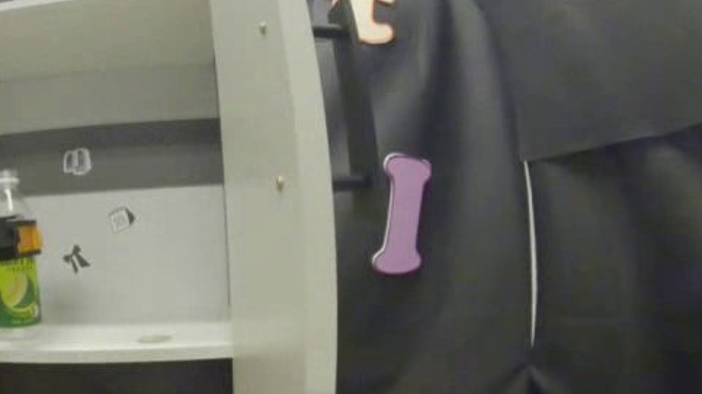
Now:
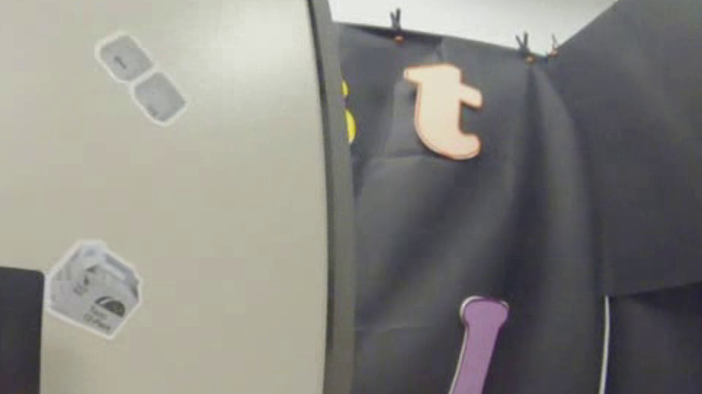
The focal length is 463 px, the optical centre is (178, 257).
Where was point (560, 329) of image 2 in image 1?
[483, 189]
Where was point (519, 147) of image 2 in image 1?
[432, 36]
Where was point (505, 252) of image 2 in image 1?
[423, 121]
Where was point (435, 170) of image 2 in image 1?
[353, 53]
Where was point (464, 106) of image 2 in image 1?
[378, 3]
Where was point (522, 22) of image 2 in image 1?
out of view
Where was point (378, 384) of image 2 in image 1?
hidden
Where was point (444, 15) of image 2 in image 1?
out of view
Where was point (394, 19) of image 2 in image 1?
out of view
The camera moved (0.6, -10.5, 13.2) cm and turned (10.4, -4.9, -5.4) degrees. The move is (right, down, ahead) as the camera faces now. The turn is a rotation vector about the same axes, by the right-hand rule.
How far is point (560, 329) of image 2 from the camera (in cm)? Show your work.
Match in image 1: (483, 189)
Lens distortion: too large to triangulate
Depth by eye ≈ 63.9 cm
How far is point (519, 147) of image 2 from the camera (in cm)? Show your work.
Match in image 1: (432, 36)
Lens distortion: too large to triangulate
Depth by eye ≈ 71.0 cm
